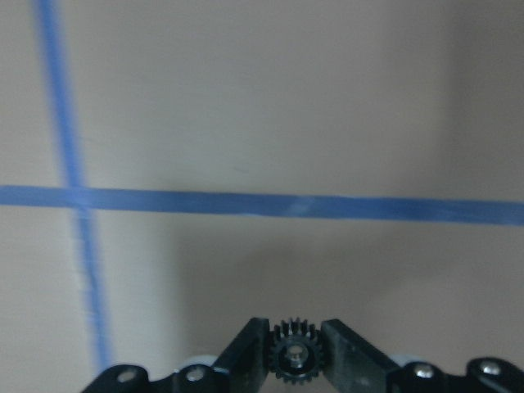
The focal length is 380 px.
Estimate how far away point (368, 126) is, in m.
0.182
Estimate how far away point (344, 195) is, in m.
0.187
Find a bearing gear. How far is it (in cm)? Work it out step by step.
Position in the image: (295, 351)
Edge pixels: (269, 351), (322, 351)
Size in the image = 322 - 269 = 53 px
True size: about 2.0 cm
Distance = focal length * true size / size in the image = 380 * 2.0 / 53 = 14.3 cm
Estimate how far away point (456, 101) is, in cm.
17.5
